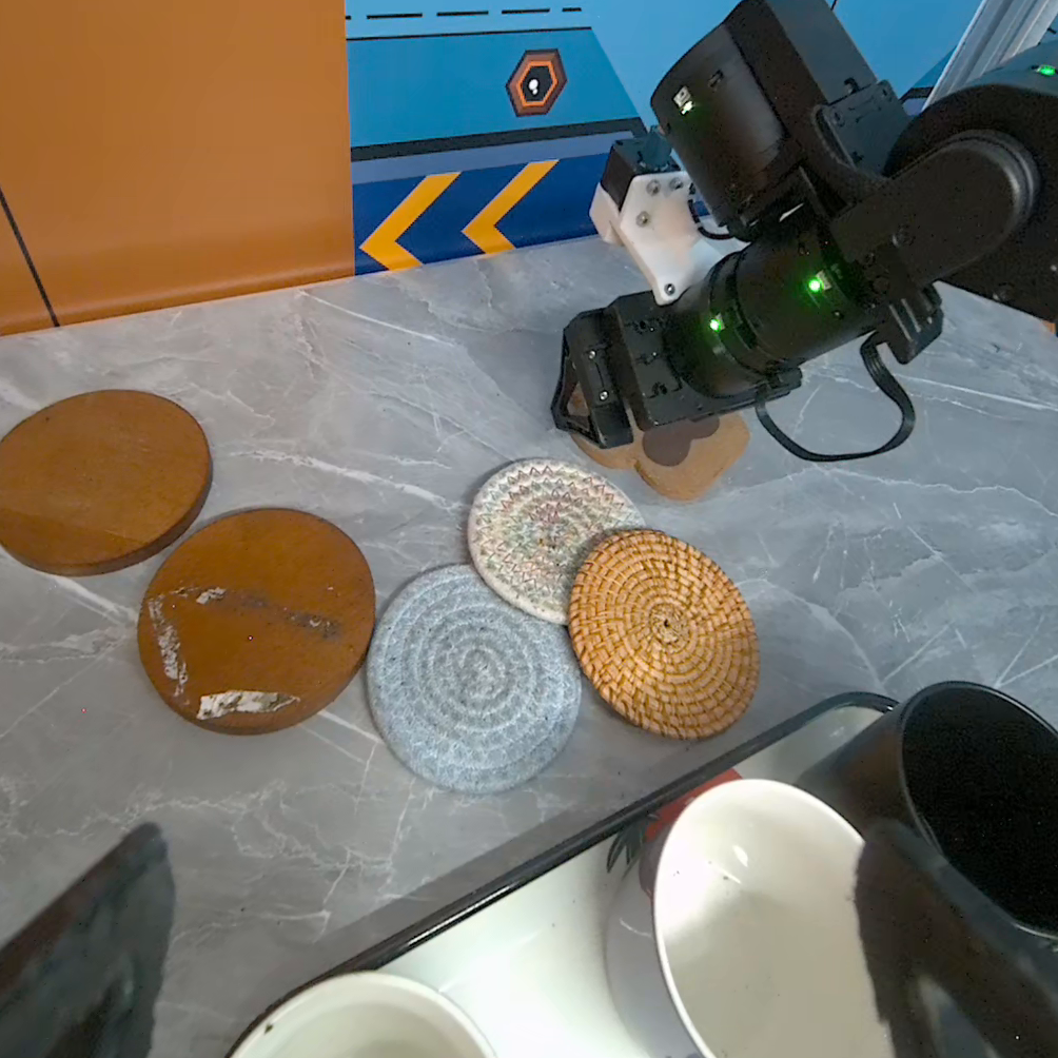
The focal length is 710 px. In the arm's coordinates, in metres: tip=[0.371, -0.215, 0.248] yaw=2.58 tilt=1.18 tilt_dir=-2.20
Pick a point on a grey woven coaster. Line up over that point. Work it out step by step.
Grey woven coaster: at (476, 679)
Where the gripper would land: (437, 994)
Gap right in the picture ~ 0.019 m
Gap up in the picture ~ 0.130 m
Picture right, in the arm's axes = (cos(yaw), sin(yaw)) = (cos(2.58), sin(2.58)) = (-0.846, 0.533)
Picture up, in the arm's axes = (-sin(yaw), cos(yaw)) = (-0.533, -0.846)
Move = gap right * picture right + gap up * picture up = 0.019 * (-0.846, 0.533) + 0.130 * (-0.533, -0.846) = (-0.085, -0.100) m
Goal = tip + move = (0.371, -0.215) + (-0.085, -0.100) = (0.286, -0.315) m
Distance to move = sqrt((-0.085)**2 + (-0.100)**2) = 0.131 m
Lined up before moving (within 0.02 m)? 0.131 >= 0.02, so no
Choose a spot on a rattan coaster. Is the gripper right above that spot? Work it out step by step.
Rattan coaster: at (666, 644)
Where the gripper would land: (437, 994)
Gap right in the picture ~ 0.117 m
Gap up in the picture ~ 0.150 m
Picture right, in the arm's axes = (cos(yaw), sin(yaw)) = (cos(2.58), sin(2.58)) = (-0.846, 0.533)
Picture up, in the arm's axes = (-sin(yaw), cos(yaw)) = (-0.533, -0.846)
Move = gap right * picture right + gap up * picture up = 0.117 * (-0.846, 0.533) + 0.150 * (-0.533, -0.846) = (-0.179, -0.065) m
Goal = tip + move = (0.371, -0.215) + (-0.179, -0.065) = (0.192, -0.280) m
Distance to move = sqrt((-0.179)**2 + (-0.065)**2) = 0.190 m
Lined up (within 0.02 m)? 0.190 >= 0.02, so no
